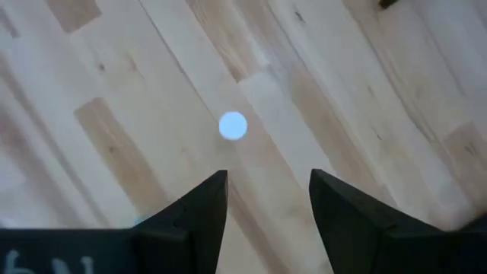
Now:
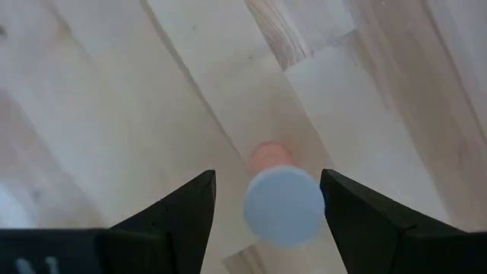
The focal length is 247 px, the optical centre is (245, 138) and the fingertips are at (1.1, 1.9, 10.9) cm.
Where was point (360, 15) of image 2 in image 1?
[271, 58]
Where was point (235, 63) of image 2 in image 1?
[214, 80]
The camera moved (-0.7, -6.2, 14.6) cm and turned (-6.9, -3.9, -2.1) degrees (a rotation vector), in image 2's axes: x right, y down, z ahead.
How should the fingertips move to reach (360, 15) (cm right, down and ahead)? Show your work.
Same point in image 1: (271, 58)
Lens distortion: small
With the camera's turn undone = (271, 58) rotated by (6.9, 3.9, 2.1) degrees = (294, 24)
Shift in x = 294 - 360 = -66 px
Pixels from centre = 294 - 245 = 49 px
Depth = (focal length * move right - pixels from centre * move ahead) / shift = (247 * (-0.7) - 49 * 14.6) / (-66) = (-172.9 - 715.4) / (-66) = -888.3 / (-66) = 13.5 cm
Right of the camera = (x - centre x) * depth / focal length = (360 - 245) * 13.5 / 247 = 6.3 cm
Down from the camera = (y - centre y) * depth / focal length = (15 - 138) * 13.5 / 247 = -6.7 cm
From the fingertips = (right, down, depth) - fingertips = (6.3, -6.7, 13.5) - (1.1, 1.9, 10.9) = (5.2, -8.6, 2.6) cm
Between the fingers? no
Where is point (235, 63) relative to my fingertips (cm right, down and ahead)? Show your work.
Same point in image 1: (214, 80)
Lens distortion: small, but the point shifts too little to triangulate reliably
Depth by eye: about 13.6 cm
Right of the camera = (x - centre x) * depth / focal length = (235 - 245) * 13.6 / 247 = -0.6 cm
Down from the camera = (y - centre y) * depth / focal length = (63 - 138) * 13.6 / 247 = -4.1 cm
From the fingertips = (right, down, depth) - fingertips = (-0.6, -4.1, 13.6) - (1.1, 1.9, 10.9) = (-1.7, -6.0, 2.7) cm
Between the fingers? no
